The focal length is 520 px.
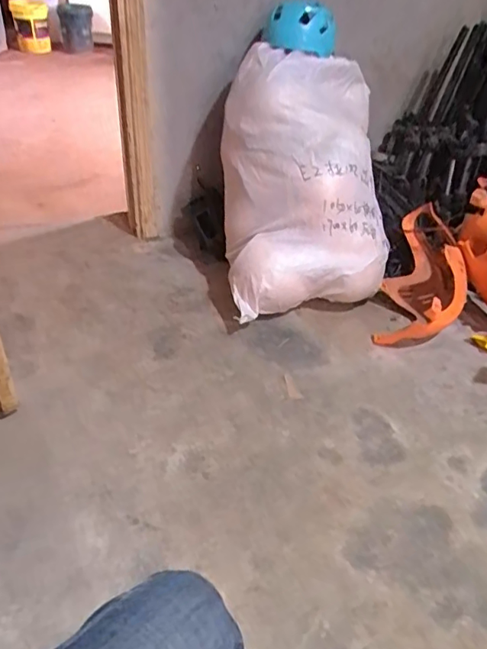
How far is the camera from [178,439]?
117.4 centimetres

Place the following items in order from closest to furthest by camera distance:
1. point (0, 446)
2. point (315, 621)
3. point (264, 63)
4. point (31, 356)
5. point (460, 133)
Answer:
point (315, 621) → point (0, 446) → point (31, 356) → point (264, 63) → point (460, 133)

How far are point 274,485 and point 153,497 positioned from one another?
0.818ft

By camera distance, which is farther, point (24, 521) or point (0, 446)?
point (0, 446)

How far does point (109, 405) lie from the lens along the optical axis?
4.154 ft

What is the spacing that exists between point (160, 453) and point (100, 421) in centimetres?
18.4

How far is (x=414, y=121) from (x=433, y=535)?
159.0 cm

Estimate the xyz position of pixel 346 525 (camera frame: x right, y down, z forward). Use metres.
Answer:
(0.204, 0.397, 1.024)

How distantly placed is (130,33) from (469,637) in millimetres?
2209

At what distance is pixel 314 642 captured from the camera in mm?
841

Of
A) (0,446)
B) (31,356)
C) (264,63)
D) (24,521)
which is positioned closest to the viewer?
(24,521)

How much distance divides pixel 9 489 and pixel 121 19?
5.830 ft

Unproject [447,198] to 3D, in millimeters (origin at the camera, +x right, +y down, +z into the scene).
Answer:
(769, -475, 1953)

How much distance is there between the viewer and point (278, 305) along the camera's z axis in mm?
1561

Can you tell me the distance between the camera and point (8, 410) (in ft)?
3.913

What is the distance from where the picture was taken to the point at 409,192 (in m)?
1.859

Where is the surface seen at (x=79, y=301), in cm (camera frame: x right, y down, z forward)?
(-53.0, -7.5, 167.9)

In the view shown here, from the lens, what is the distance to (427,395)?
134.0cm

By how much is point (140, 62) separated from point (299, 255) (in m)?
1.340

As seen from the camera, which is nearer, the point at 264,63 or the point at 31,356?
the point at 31,356

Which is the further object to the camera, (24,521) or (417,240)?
(417,240)

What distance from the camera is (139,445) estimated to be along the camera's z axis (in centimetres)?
111.2

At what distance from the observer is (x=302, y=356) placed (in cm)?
147.8
